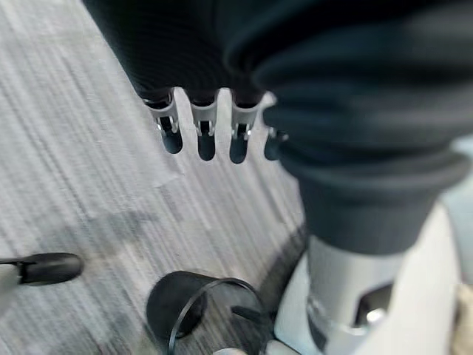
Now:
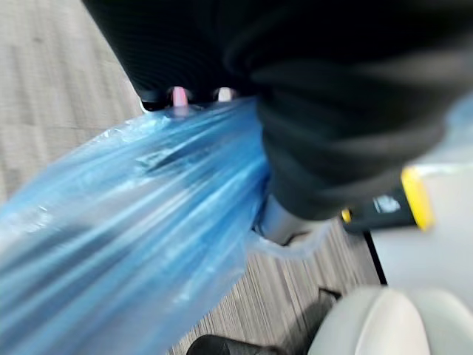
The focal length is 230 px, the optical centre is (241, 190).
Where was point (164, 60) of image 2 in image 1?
on the gripper
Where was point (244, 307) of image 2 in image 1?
[220, 235]
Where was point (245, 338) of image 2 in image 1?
[225, 267]
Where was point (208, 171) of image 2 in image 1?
out of view
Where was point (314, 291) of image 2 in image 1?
hidden
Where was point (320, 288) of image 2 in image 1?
hidden
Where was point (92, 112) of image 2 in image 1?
out of view
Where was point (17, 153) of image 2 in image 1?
out of view
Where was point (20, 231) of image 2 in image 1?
out of view
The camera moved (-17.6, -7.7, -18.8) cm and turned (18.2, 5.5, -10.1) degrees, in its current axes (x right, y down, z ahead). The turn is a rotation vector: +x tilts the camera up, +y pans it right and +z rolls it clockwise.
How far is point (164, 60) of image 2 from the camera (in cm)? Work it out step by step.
Match in image 1: it moves with the camera, so can't triangulate
Estimated depth: about 6.9 cm
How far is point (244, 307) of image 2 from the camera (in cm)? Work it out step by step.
Match in image 1: (220, 235)
Lens distortion: small
Corrected for the turn = (220, 235) rotated by (-18.2, -5.5, 10.1) degrees = (178, 313)
Parallax in x = 178 - 244 = -66 px
Pixels from centre = 178 - 241 = -63 px
Depth = (focal length * move right - pixels from centre * move ahead) / parallax = (230 * (-17.6) - (-63) * (-18.8)) / (-66) = (-4048 - 1184.4) / (-66) = -5232.4 / (-66) = 79.3 cm
